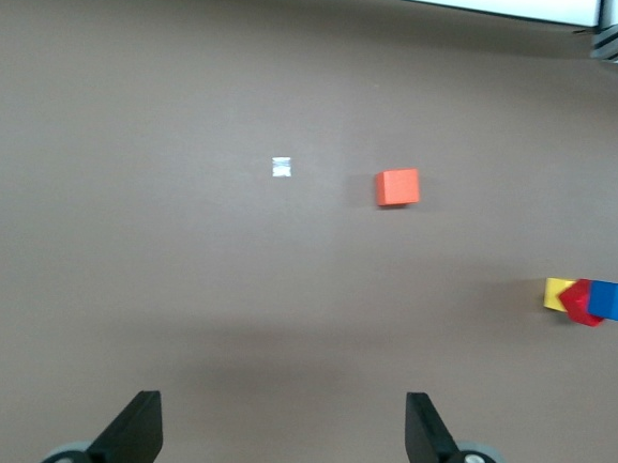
I want to know how far point x=124, y=25 is from the camera. (Unit: mm) Answer: ~614 mm.
Estimate depth: point x=562, y=266. (Unit: mm) Answer: ~683 mm.
What's the camera depth reading for point x=53, y=437 (mm)? Answer: ~610 mm.
Work out how far point x=523, y=392 is from the camera's viewpoint. (Unit: mm) Answer: ~678 mm.
distance camera point x=299, y=294
(Unit: mm) Answer: ~642 mm.
please estimate depth for point x=33, y=154
(Unit: mm) Answer: ~604 mm.
Point x=31, y=227 is how far from the camera (mm)? Answer: ~605 mm.
